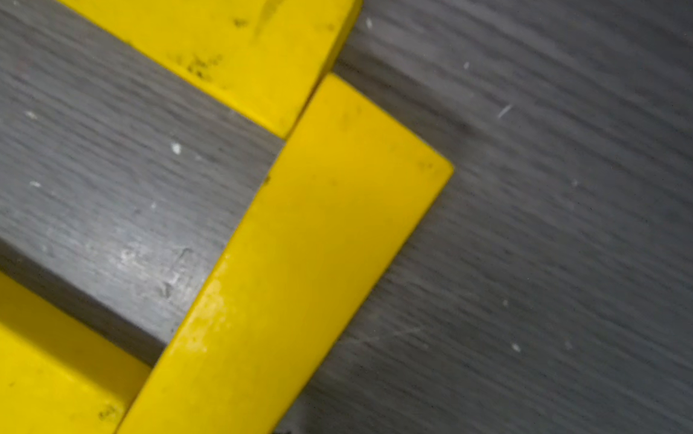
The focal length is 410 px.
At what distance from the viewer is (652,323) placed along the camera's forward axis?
3.67 inches

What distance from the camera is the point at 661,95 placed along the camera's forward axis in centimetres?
8.5

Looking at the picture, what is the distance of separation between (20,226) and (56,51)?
0.041 metres

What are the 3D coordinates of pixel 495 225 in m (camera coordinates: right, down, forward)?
(0.033, 0.002, 0.091)

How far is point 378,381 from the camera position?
10.0 cm

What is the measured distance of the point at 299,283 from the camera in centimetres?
8.4

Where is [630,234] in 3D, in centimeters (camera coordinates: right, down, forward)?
(6.1, 0.3, 9.0)

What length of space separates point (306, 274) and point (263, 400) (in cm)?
2.9

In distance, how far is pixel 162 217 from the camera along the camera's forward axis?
0.314 ft

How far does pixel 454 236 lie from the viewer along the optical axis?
0.093 meters

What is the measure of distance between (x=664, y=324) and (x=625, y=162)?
3.5cm

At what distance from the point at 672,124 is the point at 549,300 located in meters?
0.041

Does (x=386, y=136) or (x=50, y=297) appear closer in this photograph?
(x=386, y=136)

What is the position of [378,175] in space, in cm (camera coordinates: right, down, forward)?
(0.6, -0.7, 7.9)

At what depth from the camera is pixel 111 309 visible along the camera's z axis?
0.101 metres

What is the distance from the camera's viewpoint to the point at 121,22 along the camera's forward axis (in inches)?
2.99

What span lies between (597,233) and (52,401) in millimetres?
128

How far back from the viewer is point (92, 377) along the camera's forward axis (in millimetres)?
91

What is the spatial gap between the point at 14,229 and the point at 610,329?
14.4 cm
